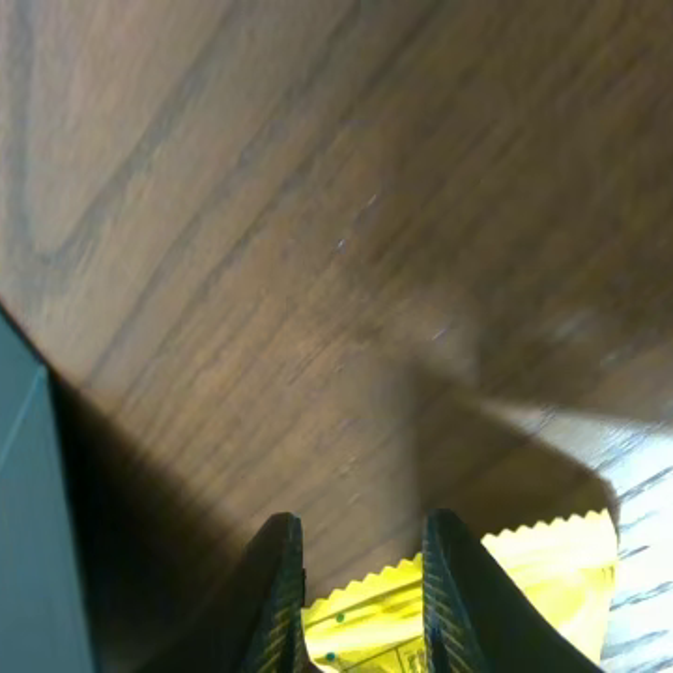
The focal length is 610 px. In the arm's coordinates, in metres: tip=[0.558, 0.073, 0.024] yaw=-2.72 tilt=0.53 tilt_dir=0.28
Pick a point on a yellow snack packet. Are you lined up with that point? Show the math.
Yellow snack packet: pixel (558, 558)
Spot straight below the gripper: (437, 460)
Offset right in the image ≈ 0.026 m
Offset up in the image ≈ -0.007 m
Image right, in the arm's axes = (cos(yaw), sin(yaw)) = (cos(-2.72), sin(-2.72)) = (-0.912, -0.409)
Image up, in the arm's axes = (-sin(yaw), cos(yaw)) = (0.409, -0.912)
Move = offset right * image right + offset up * image up = 0.026 * (-0.912, -0.409) + (-0.007) * (0.409, -0.912) = (-0.027, -0.004) m
New position = tip + move = (0.558, 0.073) + (-0.027, -0.004) = (0.531, 0.069) m
Distance to move = sqrt((-0.027)^2 + (-0.004)^2) = 0.027 m
Lined up (within 0.02 m)? 0.027 >= 0.02, so no
